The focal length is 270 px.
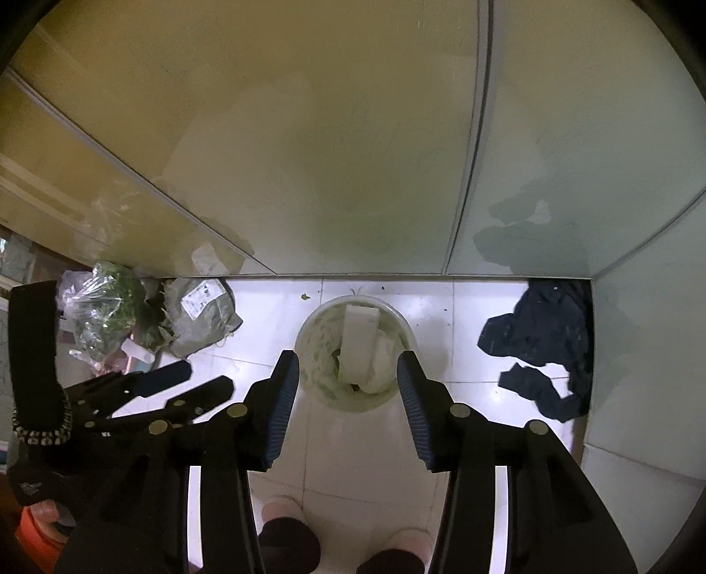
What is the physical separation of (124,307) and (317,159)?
580 mm

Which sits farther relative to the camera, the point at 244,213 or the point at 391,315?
the point at 391,315

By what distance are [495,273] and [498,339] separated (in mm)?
142

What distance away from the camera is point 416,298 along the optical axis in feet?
1.802

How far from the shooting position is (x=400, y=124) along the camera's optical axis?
0.533 ft

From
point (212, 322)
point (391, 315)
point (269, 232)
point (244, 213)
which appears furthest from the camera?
point (212, 322)

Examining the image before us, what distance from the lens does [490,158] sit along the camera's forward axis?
0.179 m

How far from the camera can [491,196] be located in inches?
9.04

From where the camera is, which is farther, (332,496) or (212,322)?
(212,322)

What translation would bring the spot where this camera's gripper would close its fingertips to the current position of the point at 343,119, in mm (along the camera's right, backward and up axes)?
(-5, -33, 157)

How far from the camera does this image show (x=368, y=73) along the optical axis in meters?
0.123

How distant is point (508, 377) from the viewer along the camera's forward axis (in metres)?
0.462

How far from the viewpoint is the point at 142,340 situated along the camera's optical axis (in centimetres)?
53.3

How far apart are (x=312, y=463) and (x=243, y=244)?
47.3 cm

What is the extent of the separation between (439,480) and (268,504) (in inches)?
15.53

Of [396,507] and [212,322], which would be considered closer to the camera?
[396,507]

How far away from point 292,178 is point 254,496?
0.694 metres

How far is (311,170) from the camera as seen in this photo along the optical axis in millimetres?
223

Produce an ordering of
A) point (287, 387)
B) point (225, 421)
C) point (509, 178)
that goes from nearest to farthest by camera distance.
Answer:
point (225, 421) < point (287, 387) < point (509, 178)

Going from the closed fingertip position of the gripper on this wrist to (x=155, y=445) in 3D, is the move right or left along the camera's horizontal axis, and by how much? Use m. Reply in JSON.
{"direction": "left", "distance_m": 0.059}

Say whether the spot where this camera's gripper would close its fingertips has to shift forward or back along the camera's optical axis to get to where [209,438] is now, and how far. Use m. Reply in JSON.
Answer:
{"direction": "back", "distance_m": 0.068}

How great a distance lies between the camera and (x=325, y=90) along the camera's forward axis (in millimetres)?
137

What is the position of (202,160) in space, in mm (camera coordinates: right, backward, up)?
(-136, -202, 121)

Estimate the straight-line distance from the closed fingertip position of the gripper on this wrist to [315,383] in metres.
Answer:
0.334

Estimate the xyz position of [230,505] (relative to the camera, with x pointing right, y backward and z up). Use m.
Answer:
(-0.027, -0.042, -0.049)

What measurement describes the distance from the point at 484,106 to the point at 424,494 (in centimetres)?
63.6

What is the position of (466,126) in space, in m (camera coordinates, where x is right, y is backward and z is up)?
(0.084, -0.152, 0.117)
